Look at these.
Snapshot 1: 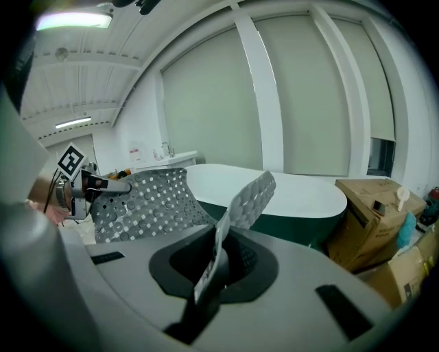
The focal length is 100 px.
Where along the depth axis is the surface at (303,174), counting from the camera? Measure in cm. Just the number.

96

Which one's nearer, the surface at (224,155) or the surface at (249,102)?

surface at (249,102)

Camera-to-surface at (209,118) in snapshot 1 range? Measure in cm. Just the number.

126

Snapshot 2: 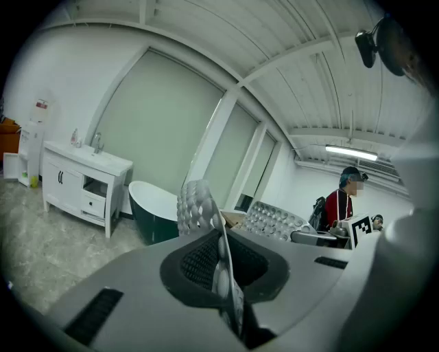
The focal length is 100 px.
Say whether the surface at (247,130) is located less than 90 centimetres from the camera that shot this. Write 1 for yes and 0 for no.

0

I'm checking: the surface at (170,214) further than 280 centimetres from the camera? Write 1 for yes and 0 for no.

0

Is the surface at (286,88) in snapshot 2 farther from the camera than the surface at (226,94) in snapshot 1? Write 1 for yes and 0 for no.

1

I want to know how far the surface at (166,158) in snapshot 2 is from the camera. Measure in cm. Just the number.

143

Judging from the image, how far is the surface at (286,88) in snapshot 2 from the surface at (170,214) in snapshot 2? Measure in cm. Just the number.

279

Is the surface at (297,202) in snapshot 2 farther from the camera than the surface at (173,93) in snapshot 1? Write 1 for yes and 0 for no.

1

